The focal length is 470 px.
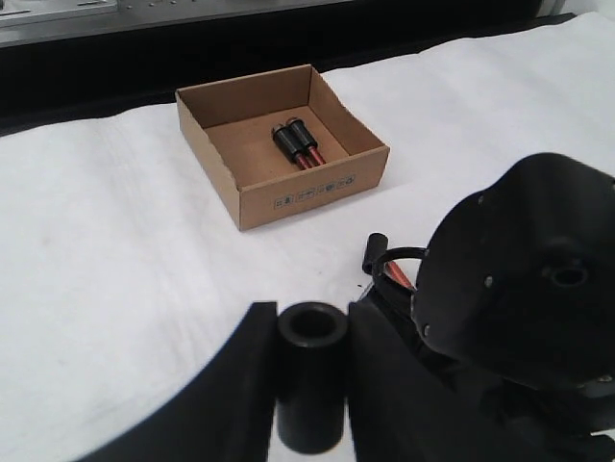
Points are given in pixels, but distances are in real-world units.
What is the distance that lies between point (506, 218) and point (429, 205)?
320 mm

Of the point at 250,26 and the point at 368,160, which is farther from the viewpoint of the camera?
the point at 250,26

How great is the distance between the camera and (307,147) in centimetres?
46.7

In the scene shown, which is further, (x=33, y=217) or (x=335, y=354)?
(x=33, y=217)

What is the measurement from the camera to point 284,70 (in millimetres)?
486

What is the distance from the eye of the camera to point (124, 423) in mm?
303

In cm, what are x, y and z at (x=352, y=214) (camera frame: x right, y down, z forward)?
(4.1, 0.4, 44.6)

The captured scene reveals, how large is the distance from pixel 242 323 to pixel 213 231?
316 mm

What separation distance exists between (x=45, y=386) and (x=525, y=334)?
0.301 metres

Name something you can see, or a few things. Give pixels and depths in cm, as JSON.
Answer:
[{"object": "short black cylindrical sleeve", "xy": [312, 386], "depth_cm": 10.4}]

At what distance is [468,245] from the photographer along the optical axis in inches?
6.62

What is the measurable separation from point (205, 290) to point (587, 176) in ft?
0.952

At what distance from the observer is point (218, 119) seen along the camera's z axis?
0.485 m

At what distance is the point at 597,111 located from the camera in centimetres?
58.8

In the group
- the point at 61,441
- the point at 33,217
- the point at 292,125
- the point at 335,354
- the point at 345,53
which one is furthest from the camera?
the point at 345,53

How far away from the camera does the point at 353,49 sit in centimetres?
64.8

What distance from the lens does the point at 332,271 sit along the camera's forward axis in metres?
0.398

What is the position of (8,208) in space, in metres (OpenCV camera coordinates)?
(-0.256, -0.002, 0.408)
